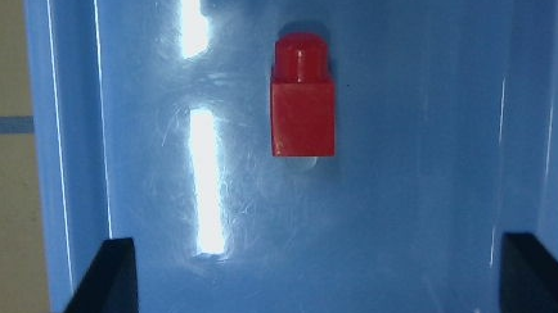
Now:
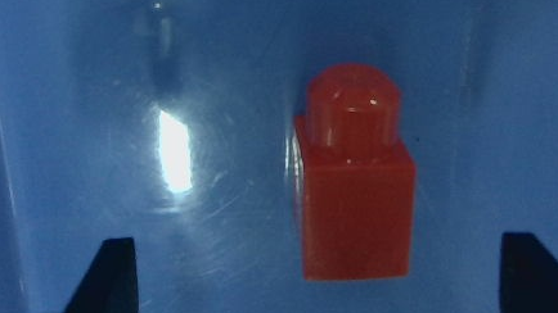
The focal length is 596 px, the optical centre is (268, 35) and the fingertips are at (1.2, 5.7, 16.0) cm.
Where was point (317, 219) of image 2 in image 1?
[279, 116]
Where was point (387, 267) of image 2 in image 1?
[321, 149]
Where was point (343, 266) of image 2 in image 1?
[295, 147]
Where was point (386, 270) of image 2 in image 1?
[321, 150]
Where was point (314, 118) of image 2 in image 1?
[278, 61]
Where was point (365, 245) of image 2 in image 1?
[308, 134]
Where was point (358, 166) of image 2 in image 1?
[301, 85]
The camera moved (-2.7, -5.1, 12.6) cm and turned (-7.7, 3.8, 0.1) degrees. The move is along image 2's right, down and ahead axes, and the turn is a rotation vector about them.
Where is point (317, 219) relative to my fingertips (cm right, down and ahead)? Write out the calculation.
Match in image 1: (279, 116)
Lens distortion: small
Without the rotation = (279, 116) rotated by (7.7, -3.8, -0.1) degrees = (240, 35)
Parallax in y = 35 - 219 = -184 px
Pixels from centre = 35 - 35 = 0 px
Depth = (focal length × move down - pixels from centre × move ahead) / parallax = (596 × (-5.1) - 0 × 12.6) / (-184) = (-3039.6 - 0) / (-184) = -3039.6 / (-184) = 16.5 cm
Right of the camera = (x - centre x) × depth / focal length = (317 - 268) × 16.5 / 596 = 1.4 cm
Down from the camera = (y - centre y) × depth / focal length = (219 - 35) × 16.5 / 596 = 5.1 cm
From the fingertips = (right, down, depth) - fingertips = (1.4, 5.1, 16.5) - (1.2, 5.7, 16.0) = (0.2, -0.6, 0.5) cm
Between the fingers? maybe
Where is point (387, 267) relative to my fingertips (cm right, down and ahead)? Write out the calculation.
Match in image 1: (321, 149)
Lens distortion: small
Without the rotation = (321, 149) rotated by (7.7, -3.8, -0.1) degrees = (281, 67)
Parallax in y = 67 - 267 = -200 px
Pixels from centre = 67 - 35 = 32 px
Depth = (focal length × move down - pixels from centre × move ahead) / parallax = (596 × (-5.1) - 32 × 12.6) / (-200) = (-3039.6 - 403.2) / (-200) = -3442.8 / (-200) = 17.2 cm
Right of the camera = (x - centre x) × depth / focal length = (387 - 268) × 17.2 / 596 = 3.4 cm
Down from the camera = (y - centre y) × depth / focal length = (267 - 35) × 17.2 / 596 = 6.7 cm
From the fingertips = (right, down, depth) - fingertips = (3.4, 6.7, 17.2) - (1.2, 5.7, 16.0) = (2.2, 1.0, 1.2) cm
Between the fingers? maybe
